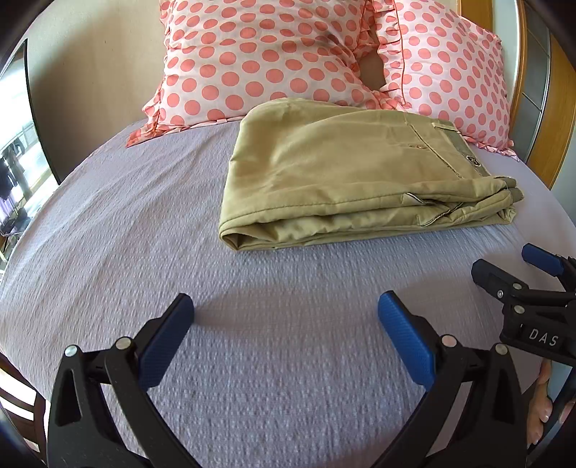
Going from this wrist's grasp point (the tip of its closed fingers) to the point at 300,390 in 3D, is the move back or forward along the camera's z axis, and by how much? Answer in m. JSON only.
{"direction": "back", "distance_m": 0.048}

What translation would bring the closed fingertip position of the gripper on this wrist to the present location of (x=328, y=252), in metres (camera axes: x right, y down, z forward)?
(0.026, -0.024, 0.008)

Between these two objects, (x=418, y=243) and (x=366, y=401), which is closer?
(x=366, y=401)

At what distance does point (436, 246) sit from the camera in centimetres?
14.0

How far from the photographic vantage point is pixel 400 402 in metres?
0.073

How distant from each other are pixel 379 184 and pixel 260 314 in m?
0.105

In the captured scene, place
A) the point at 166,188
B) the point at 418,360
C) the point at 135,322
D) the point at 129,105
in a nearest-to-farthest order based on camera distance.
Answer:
the point at 418,360 → the point at 135,322 → the point at 166,188 → the point at 129,105

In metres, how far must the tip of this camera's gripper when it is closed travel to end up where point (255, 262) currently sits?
0.027

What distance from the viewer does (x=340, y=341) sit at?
3.89 inches

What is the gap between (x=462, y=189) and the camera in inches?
5.23

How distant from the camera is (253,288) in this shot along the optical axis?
0.120 m

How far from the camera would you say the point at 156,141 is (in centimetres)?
28.6

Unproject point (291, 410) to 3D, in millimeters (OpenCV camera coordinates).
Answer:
(2, 78, 76)

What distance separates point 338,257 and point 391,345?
0.063 meters

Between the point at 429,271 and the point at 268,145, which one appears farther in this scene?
the point at 268,145

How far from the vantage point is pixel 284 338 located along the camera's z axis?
101 millimetres

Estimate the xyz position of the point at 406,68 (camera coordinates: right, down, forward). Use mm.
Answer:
(251, -352, 316)

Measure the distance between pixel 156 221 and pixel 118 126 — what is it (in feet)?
1.975

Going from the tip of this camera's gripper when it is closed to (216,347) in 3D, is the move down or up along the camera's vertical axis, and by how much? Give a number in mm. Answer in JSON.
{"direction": "down", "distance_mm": 21}

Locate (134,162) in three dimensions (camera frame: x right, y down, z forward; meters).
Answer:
(-0.217, -0.102, 0.245)

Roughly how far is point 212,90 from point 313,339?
36.6 centimetres

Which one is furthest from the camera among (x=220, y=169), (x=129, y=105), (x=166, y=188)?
(x=129, y=105)

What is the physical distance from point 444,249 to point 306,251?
4.23 inches

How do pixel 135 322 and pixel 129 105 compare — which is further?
pixel 129 105

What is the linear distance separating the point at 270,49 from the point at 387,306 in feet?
1.320

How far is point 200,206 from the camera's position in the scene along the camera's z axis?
6.64 inches

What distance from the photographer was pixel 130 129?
0.361 meters
